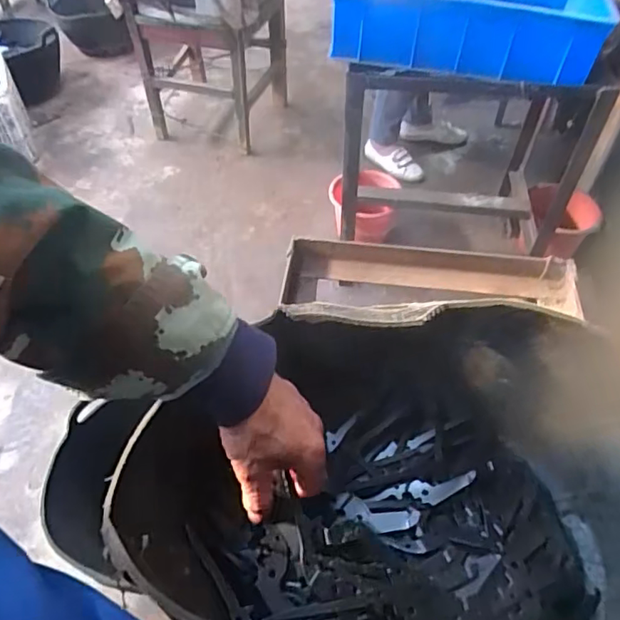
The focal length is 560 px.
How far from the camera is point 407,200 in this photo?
1.584 m

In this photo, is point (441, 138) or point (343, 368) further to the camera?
point (441, 138)

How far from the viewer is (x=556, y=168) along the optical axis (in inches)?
69.52

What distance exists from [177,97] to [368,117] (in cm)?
93.8

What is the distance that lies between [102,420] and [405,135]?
4.961ft

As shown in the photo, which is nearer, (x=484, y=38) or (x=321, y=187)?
(x=484, y=38)

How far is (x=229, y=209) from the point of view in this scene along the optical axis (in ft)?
6.072

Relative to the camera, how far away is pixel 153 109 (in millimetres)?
2131

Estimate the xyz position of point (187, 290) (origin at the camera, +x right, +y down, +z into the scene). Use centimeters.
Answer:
(-7.8, -1.3, 35.7)

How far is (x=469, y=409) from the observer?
1.853 ft

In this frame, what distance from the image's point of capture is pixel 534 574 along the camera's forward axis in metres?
0.465

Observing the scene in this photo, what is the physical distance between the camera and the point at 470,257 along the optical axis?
0.746 meters

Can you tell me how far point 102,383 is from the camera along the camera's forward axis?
367 millimetres

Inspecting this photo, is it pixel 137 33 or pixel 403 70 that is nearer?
pixel 403 70

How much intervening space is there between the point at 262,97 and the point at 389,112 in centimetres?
54.4

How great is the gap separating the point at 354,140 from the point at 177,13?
831 mm

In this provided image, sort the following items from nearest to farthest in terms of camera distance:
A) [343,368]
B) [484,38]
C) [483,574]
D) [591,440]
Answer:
[483,574]
[591,440]
[343,368]
[484,38]

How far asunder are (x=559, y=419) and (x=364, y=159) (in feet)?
5.317

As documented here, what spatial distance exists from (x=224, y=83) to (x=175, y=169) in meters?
0.605

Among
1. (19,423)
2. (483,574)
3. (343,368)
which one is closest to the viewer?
(483,574)

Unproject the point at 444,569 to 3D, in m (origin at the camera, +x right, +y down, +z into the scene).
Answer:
(0.108, 0.207, 0.450)

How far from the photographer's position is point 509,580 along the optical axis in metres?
0.452

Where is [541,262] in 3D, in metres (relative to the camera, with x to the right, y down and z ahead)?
(0.306, -0.063, 0.725)
